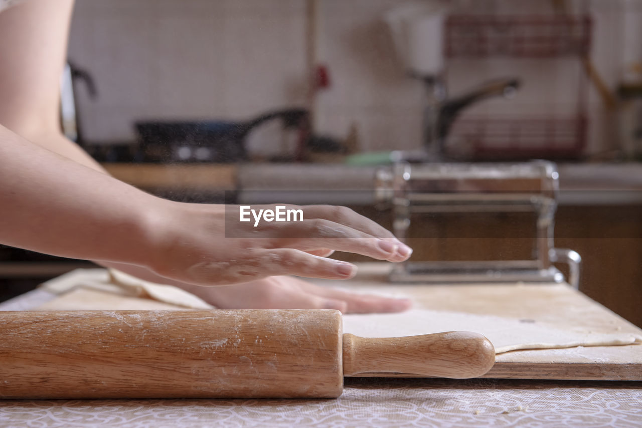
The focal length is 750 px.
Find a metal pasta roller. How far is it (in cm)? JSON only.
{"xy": [474, 199], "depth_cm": 76.9}
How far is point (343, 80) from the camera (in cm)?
75.9
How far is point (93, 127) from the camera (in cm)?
84.3
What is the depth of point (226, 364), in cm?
57.2
